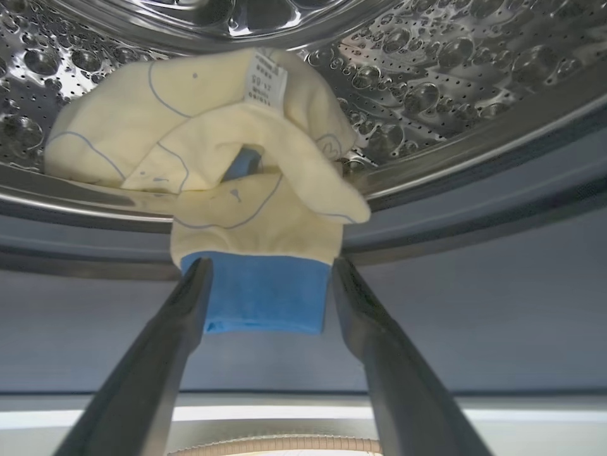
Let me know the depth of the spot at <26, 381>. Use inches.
4.4 inches
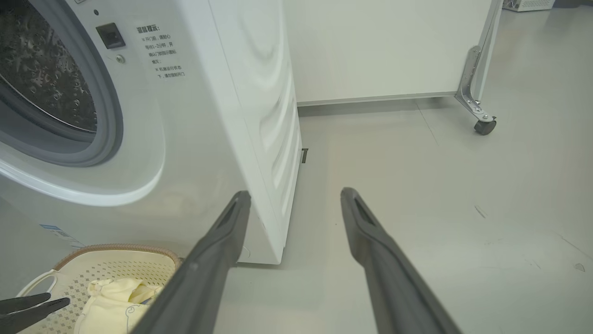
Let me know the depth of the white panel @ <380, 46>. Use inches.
29.1 inches
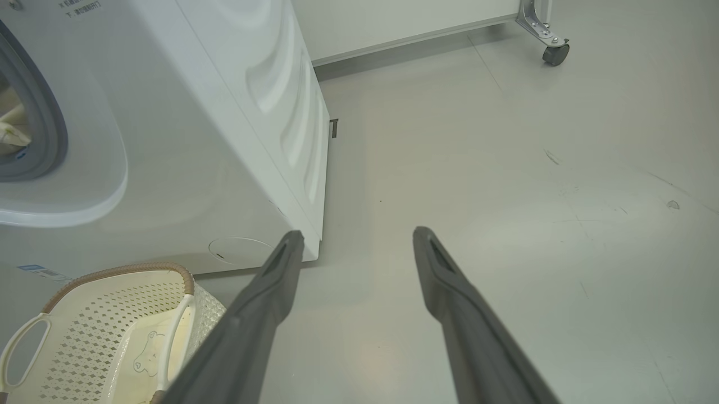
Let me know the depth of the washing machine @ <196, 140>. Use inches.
10.5 inches
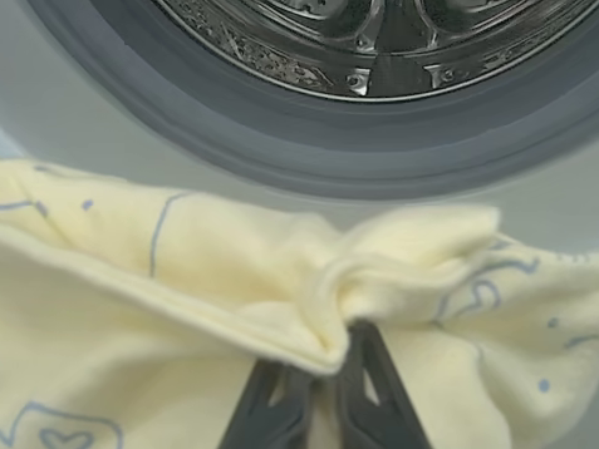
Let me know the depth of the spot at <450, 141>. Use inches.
11.8 inches
